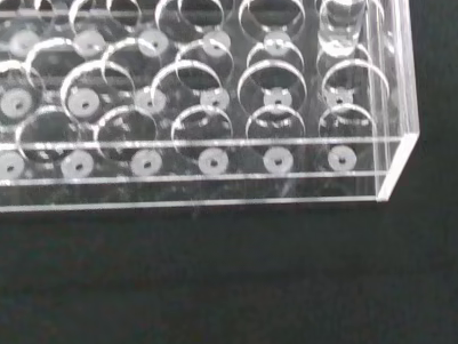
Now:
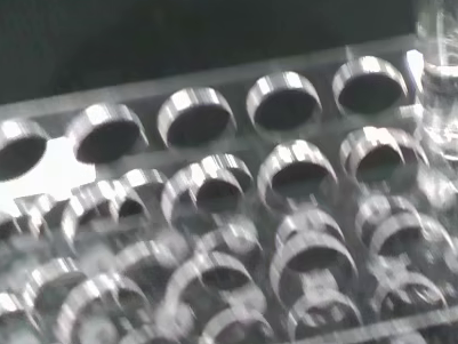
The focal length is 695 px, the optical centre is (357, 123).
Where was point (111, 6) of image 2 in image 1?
out of view
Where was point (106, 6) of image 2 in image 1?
out of view
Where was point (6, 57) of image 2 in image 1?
out of view
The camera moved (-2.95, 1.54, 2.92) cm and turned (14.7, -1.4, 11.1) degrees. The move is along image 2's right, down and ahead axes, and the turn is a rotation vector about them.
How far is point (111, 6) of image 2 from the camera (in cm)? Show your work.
Match in image 1: out of view, so can't triangulate
Depth by eye ≈ 31.2 cm
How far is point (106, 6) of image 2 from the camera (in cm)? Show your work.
Match in image 1: out of view, so can't triangulate
Depth by eye ≈ 31.2 cm
